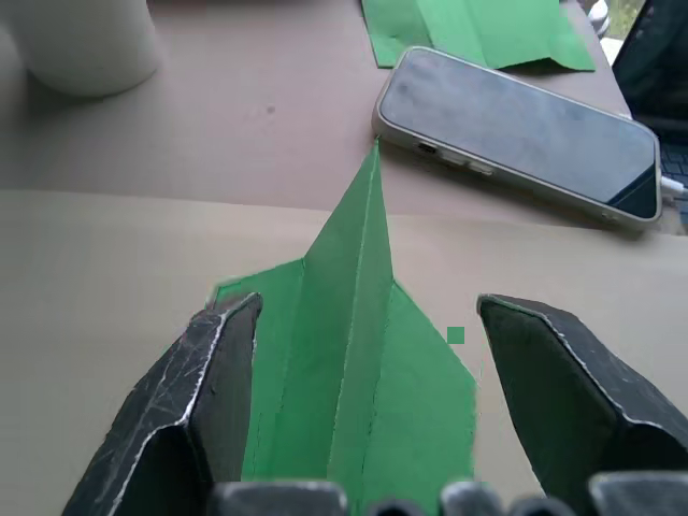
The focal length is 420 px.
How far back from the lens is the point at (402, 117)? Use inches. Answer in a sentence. The camera sees the point at (402, 117) at a depth of 8.2 inches.
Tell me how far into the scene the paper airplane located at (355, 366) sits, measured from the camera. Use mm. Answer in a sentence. From where the picture was taken, the paper airplane located at (355, 366) is about 124 millimeters away.
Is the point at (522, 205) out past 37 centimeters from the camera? No.
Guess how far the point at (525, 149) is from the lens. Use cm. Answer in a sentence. The distance from the camera to the point at (525, 149) is 21.3 centimeters.
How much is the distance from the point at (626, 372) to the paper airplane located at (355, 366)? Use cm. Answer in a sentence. The Euclidean distance from the point at (626, 372) to the paper airplane located at (355, 366) measures 7.4 centimeters.
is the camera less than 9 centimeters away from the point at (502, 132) No.
